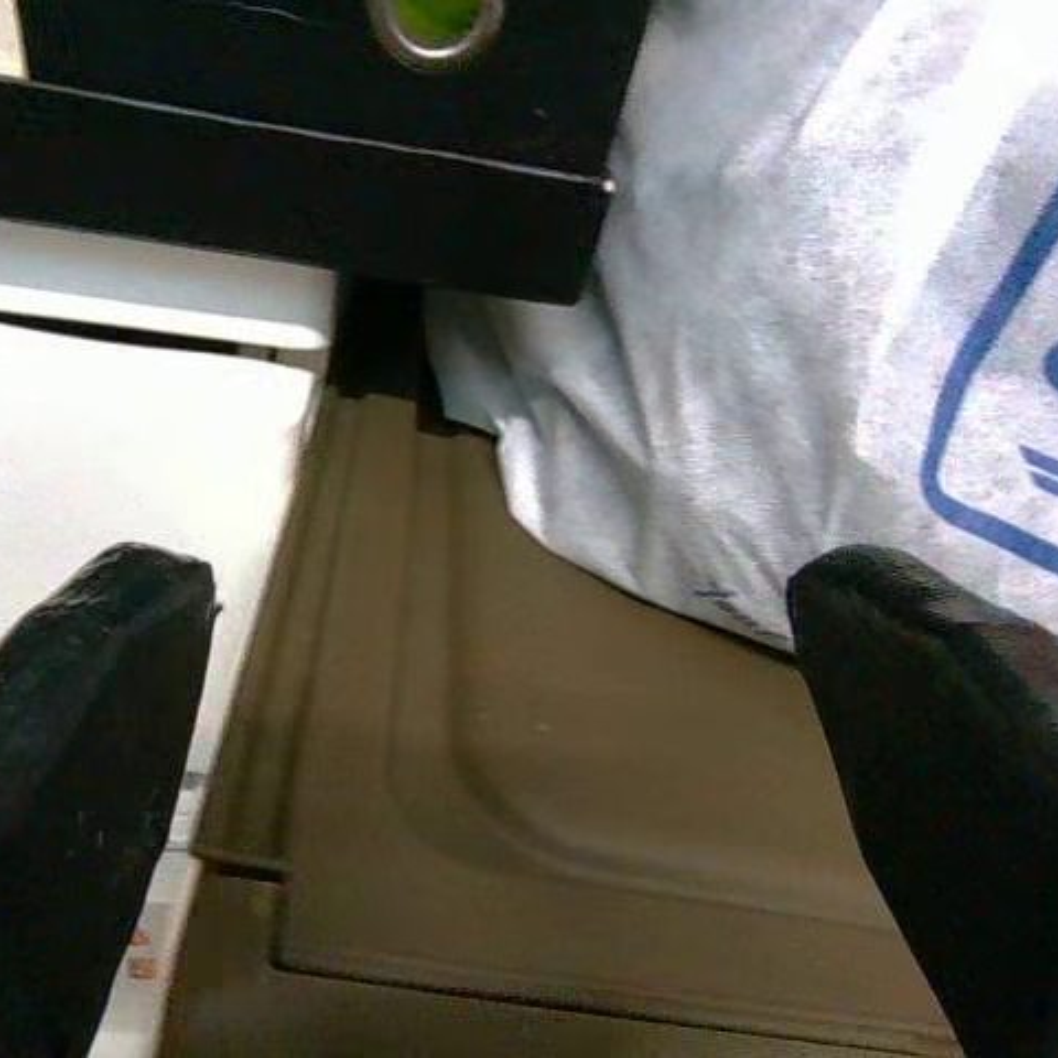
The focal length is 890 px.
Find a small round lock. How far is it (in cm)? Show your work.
Location: (430, 34)
Edge pixels: (378, 36), (494, 36)
Size in pixels = 494 - 378 = 116 px
Real size: about 2.4 cm
Distance from the camera = focal length * real size / size in pixels = 890 * 2.4 / 116 = 18.4 cm
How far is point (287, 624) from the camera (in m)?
0.203
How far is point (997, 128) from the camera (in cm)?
19.0
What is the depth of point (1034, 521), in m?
0.205
